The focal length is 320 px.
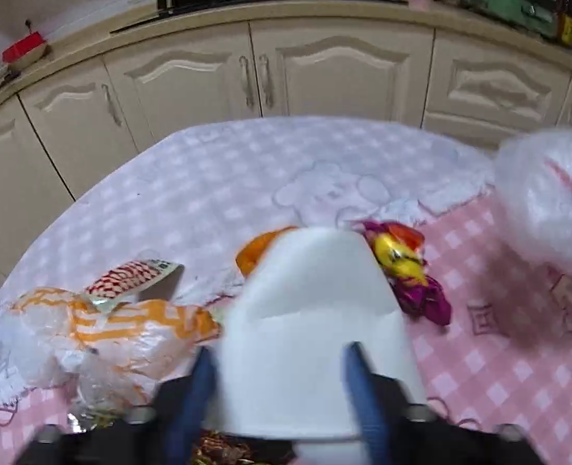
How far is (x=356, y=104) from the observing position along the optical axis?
731 mm

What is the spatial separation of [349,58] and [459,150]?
486 millimetres

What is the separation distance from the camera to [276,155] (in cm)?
28.0

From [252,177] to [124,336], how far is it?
169mm

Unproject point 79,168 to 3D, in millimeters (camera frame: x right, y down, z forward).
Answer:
(-723, -248, 955)

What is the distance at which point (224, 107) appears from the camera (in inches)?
30.57

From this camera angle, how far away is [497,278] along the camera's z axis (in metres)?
0.18

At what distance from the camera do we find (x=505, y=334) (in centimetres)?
15.4

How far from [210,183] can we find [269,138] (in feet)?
0.26

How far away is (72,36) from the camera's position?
105.2 centimetres

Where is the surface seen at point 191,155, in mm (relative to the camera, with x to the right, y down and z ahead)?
(-89, -74, 293)

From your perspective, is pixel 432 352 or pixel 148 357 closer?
pixel 148 357

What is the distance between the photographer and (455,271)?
7.34 inches

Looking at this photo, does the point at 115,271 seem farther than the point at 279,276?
Yes

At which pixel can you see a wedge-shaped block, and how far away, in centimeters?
[317, 340], 11.4 centimeters

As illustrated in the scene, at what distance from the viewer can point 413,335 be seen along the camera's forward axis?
161 millimetres

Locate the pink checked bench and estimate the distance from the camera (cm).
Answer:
(509, 367), 14.0 cm

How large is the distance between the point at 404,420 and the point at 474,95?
32.18 inches

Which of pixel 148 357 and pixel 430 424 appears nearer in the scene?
pixel 430 424
